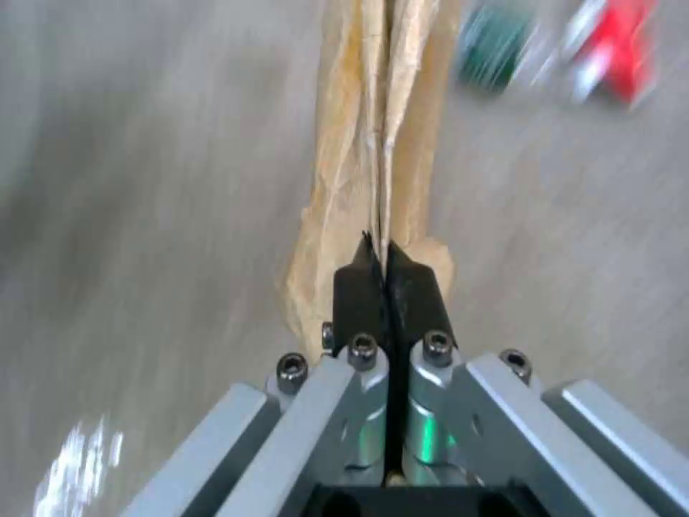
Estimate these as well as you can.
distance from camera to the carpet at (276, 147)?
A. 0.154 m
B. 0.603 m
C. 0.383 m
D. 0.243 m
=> C. 0.383 m
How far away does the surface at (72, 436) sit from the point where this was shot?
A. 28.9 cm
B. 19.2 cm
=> A. 28.9 cm
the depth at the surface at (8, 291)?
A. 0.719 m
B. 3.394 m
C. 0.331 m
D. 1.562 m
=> C. 0.331 m
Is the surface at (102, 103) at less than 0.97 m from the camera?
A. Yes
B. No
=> A. Yes
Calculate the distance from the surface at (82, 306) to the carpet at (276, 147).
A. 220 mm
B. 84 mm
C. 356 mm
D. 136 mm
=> A. 220 mm
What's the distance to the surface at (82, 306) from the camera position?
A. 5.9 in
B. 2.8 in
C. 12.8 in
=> C. 12.8 in
